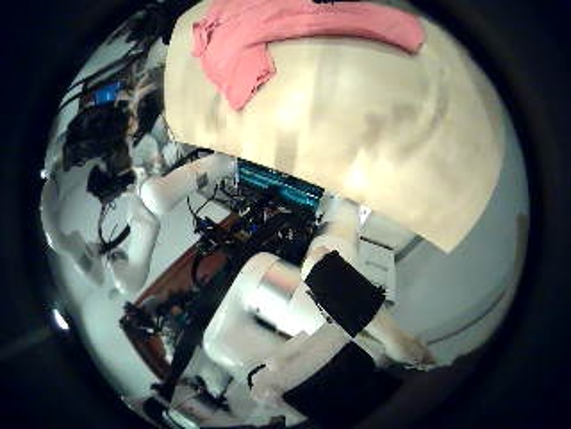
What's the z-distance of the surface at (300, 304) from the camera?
About 13.8 cm.
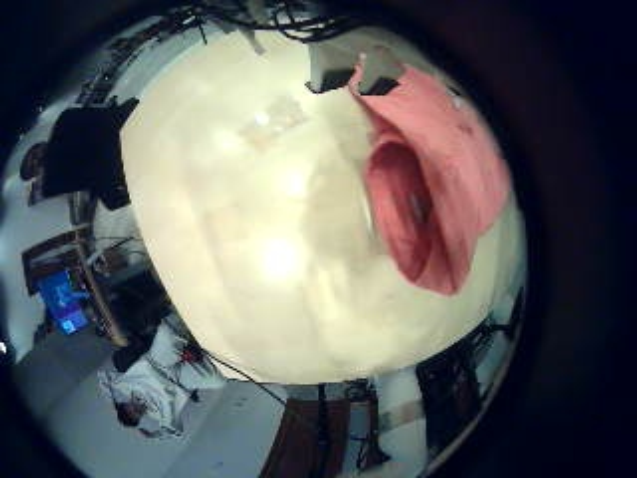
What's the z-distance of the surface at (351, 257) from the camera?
About 15.6 cm.
